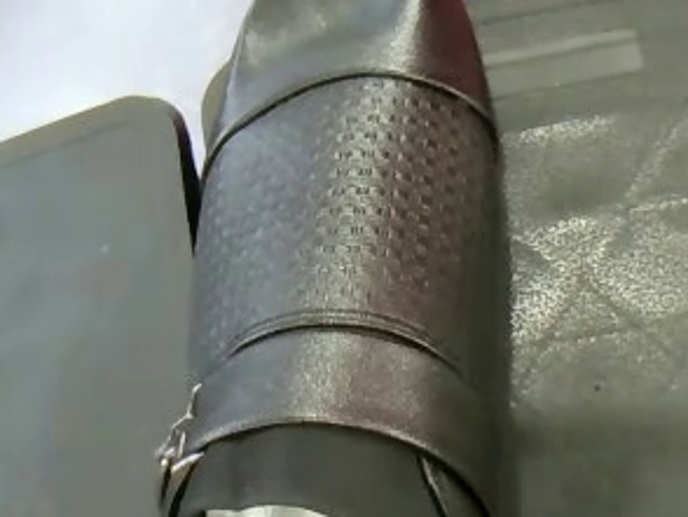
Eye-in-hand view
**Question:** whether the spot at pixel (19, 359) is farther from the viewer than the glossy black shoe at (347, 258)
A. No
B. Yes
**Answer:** B

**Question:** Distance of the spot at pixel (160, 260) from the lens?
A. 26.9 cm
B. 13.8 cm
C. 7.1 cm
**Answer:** A

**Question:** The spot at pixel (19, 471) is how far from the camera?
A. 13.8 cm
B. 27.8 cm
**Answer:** B

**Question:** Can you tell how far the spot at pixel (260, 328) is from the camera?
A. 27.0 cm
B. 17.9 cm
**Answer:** B

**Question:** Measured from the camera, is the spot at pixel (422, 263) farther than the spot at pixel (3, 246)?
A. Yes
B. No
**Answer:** B

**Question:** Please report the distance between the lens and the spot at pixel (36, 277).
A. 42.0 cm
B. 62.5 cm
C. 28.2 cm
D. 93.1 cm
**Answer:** C

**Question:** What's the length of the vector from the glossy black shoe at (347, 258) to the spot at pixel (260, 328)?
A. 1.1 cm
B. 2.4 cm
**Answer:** B

